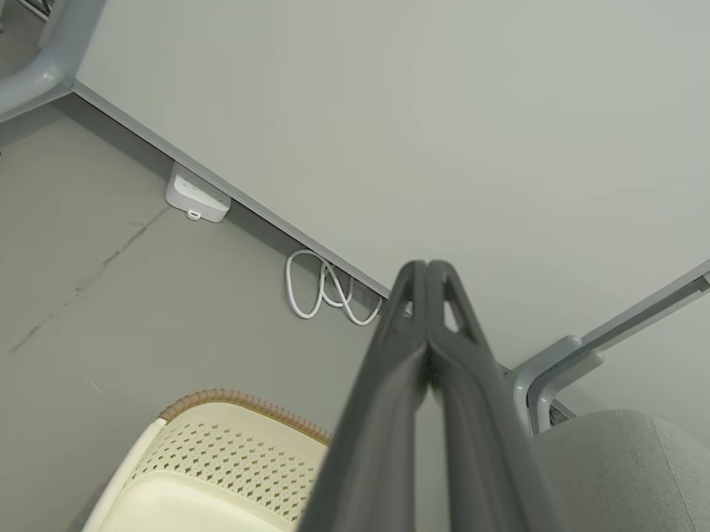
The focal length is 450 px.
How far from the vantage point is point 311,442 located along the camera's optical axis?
0.48m

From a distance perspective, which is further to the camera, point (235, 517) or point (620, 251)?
point (620, 251)

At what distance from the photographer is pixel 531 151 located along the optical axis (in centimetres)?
62.3

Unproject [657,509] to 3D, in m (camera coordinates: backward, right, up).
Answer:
(-0.491, 0.361, -0.298)

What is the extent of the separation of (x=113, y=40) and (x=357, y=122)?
1.115 ft

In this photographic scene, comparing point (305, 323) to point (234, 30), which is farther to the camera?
point (305, 323)

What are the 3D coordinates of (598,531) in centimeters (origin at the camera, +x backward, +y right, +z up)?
(-52.7, 30.2, -33.7)

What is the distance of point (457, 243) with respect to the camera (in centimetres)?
74.6

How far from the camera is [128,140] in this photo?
798 millimetres

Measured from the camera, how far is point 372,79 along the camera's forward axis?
604 millimetres

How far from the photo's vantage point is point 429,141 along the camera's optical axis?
2.113 ft

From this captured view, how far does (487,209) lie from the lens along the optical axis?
27.37 inches

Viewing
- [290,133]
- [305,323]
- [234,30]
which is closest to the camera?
[234,30]

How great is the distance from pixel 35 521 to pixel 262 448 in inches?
7.84

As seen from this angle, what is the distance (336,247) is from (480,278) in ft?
0.86

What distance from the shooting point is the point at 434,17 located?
0.54m

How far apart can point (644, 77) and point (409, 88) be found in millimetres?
320

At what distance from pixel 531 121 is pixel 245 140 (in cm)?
42.2

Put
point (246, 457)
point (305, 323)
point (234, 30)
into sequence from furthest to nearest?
point (305, 323) > point (234, 30) > point (246, 457)

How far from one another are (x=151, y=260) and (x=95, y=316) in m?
0.12

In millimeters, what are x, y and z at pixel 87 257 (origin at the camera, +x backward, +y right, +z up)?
(-633, -337, 12)

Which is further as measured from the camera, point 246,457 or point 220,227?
point 220,227

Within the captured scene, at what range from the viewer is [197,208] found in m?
0.78
